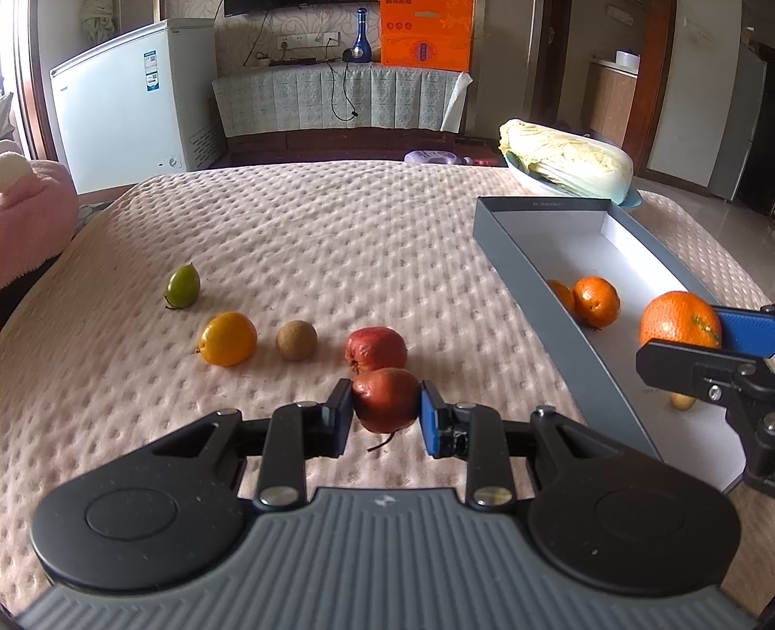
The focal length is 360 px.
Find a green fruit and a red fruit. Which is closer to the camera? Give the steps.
Green fruit: at (181, 294), depth ~ 24.6 cm
Red fruit: at (372, 348), depth ~ 19.7 cm
Depths: 19.7 < 24.6
Closer to the camera: red fruit
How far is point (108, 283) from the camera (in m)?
0.27
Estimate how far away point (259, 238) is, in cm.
32.9
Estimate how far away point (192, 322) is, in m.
0.24
